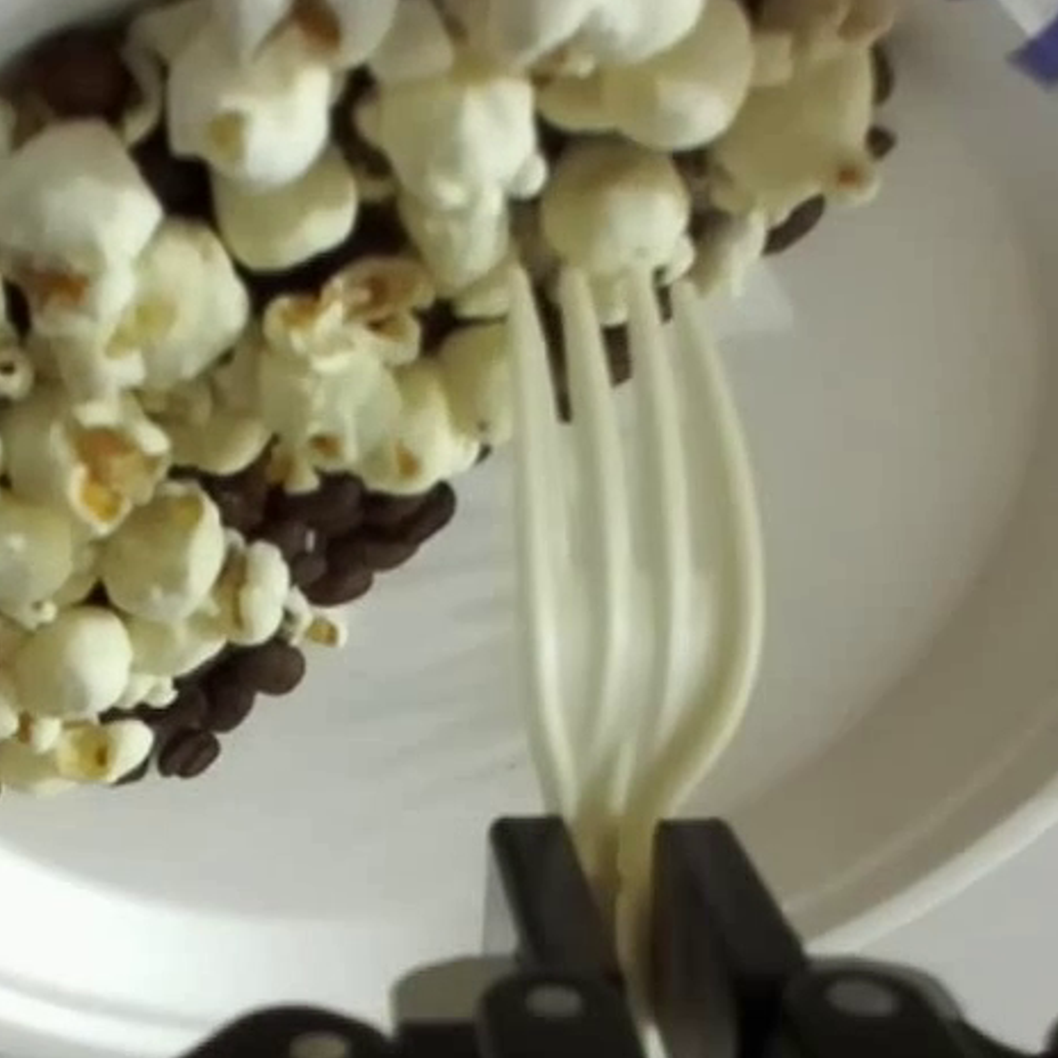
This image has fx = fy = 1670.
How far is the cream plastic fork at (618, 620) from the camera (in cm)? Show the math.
Real size ~ 2.4 cm
Edge pixels: (523, 628), (761, 610)
Size in the image = sqrt((761 - 523)**2 + (628 - 610)**2) = 239 px
Depth = focal length * real size / size in the image = 1670 * 2.4 / 239 = 16.8 cm
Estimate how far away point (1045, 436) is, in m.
0.216
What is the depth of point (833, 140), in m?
0.164
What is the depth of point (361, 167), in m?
0.162
